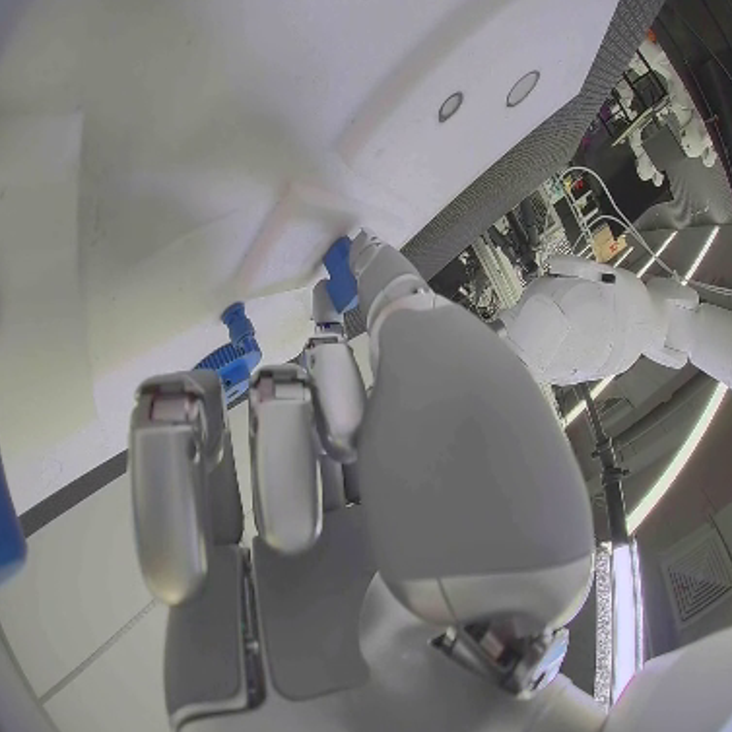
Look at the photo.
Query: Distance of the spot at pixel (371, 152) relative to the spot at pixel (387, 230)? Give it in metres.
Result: Roughly 0.078 m.
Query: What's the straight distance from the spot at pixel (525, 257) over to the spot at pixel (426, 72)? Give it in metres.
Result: Roughly 0.722 m.
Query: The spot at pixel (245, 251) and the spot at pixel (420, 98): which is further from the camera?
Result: The spot at pixel (245, 251).
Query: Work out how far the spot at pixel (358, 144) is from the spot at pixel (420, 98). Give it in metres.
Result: Roughly 0.027 m.
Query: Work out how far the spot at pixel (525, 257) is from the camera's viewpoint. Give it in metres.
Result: Roughly 0.624 m.
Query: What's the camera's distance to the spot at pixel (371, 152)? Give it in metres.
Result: Roughly 0.092 m.
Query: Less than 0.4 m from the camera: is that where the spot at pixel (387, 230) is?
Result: Yep.
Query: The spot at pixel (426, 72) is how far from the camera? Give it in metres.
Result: Roughly 0.064 m.
